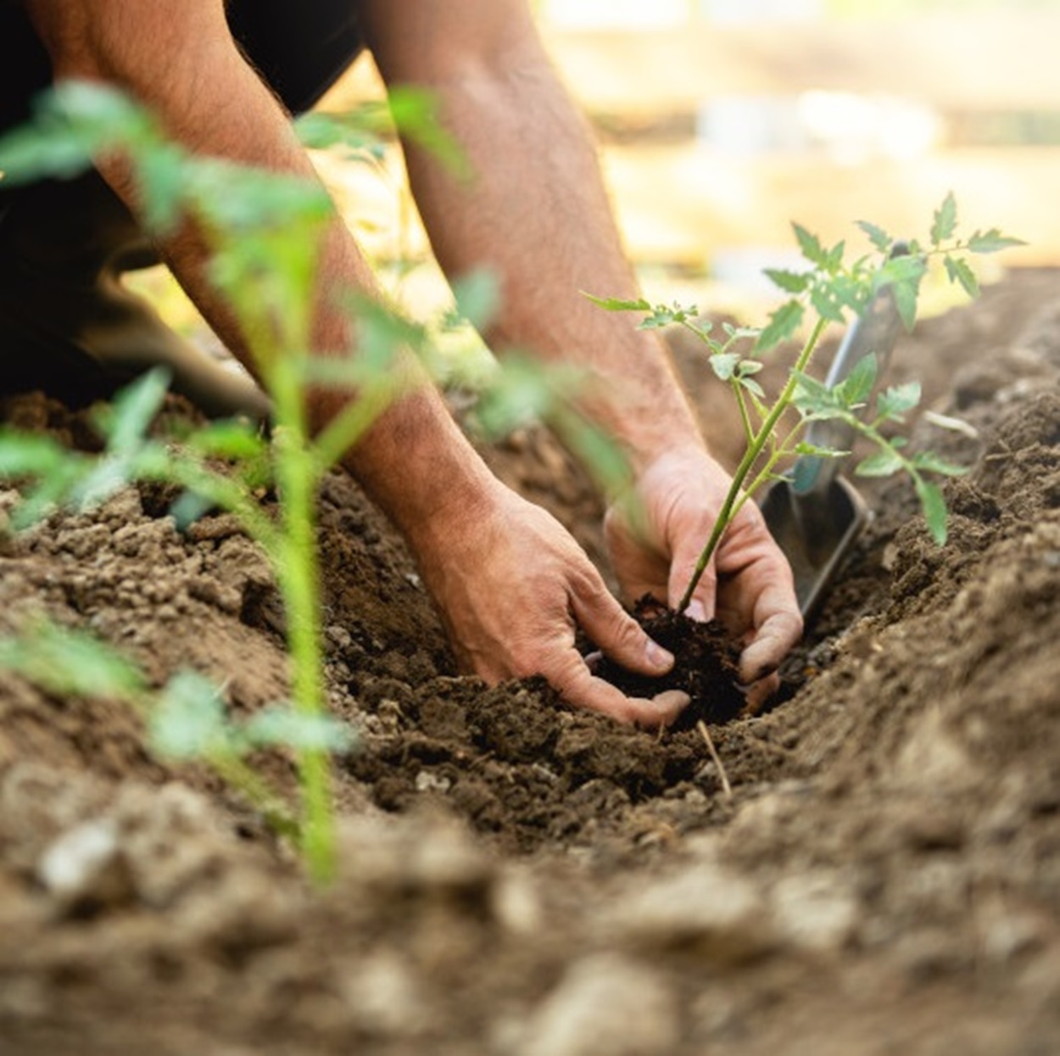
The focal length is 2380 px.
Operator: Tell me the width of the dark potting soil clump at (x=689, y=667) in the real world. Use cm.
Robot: I'd say 6.0 centimeters.
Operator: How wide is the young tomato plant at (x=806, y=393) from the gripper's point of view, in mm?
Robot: Something like 222 millimeters.
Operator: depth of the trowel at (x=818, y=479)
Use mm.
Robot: About 1624 millimeters.
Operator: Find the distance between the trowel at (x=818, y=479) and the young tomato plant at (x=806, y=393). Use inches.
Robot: It's about 14.5 inches.
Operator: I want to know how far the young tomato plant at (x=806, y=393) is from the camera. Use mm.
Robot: 1261 millimeters, roughly.
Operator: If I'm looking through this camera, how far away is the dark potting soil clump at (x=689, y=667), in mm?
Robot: Estimated at 1434 millimeters.
